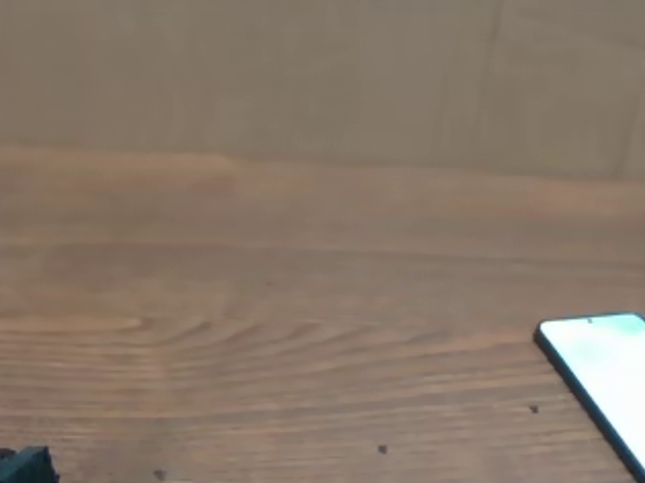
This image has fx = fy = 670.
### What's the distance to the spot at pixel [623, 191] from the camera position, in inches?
Approximately 23.8 in.

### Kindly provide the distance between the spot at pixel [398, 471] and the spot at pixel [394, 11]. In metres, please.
Roughly 0.400 m in a straight line.

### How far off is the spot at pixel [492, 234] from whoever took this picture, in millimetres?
Somewhere near 518 mm.

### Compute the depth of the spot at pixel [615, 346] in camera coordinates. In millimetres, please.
383 mm or so.

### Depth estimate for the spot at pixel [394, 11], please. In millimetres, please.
About 567 mm.

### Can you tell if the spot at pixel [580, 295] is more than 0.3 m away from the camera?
Yes

